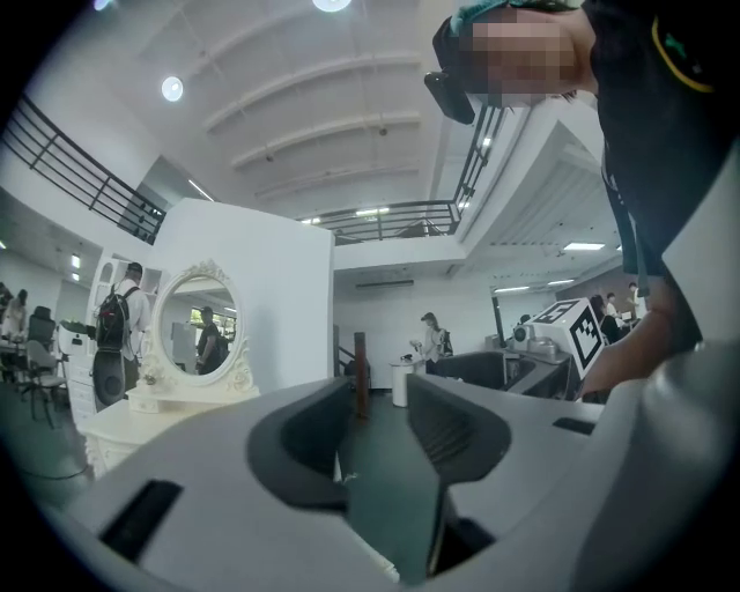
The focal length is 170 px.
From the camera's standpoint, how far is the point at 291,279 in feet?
4.350

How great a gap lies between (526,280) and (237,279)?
245.65 inches

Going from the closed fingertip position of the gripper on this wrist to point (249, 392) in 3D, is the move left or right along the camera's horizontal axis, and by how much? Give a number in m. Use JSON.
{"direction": "left", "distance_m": 0.727}

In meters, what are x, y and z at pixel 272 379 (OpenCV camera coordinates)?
(-0.734, 0.639, 1.116)

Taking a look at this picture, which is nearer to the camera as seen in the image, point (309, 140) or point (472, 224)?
point (472, 224)

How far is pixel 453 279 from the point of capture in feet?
12.667

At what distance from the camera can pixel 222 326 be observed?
0.916m

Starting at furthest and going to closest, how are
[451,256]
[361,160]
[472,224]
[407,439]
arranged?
1. [361,160]
2. [451,256]
3. [472,224]
4. [407,439]

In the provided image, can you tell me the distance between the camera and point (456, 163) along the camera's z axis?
343.5cm

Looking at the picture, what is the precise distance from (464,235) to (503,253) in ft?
2.924

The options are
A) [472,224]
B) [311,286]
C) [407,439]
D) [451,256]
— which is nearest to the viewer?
[311,286]

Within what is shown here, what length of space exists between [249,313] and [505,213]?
2.790 meters

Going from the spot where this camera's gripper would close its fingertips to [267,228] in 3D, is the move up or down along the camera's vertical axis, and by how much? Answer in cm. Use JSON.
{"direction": "up", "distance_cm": 67.8}

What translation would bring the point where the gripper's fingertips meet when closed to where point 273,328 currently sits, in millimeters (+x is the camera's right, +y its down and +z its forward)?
(-757, 216, 1110)

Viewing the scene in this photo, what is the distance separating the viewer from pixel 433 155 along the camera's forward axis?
3433 millimetres

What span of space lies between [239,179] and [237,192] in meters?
0.440

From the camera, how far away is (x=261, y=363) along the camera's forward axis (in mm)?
1143

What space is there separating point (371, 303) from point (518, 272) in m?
4.141

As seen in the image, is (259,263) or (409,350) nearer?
(259,263)

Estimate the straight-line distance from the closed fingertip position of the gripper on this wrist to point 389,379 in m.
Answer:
3.723

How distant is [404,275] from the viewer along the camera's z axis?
3741 millimetres

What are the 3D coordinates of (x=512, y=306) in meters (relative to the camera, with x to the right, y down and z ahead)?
(3.792, 0.358, 3.952)

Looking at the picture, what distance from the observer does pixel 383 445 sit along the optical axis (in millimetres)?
1550

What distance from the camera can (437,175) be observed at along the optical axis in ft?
12.468

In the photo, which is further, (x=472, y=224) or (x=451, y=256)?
(x=451, y=256)

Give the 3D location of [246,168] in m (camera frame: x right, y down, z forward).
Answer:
(-3.759, -3.791, 3.925)

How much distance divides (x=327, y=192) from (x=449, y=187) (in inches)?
150.77
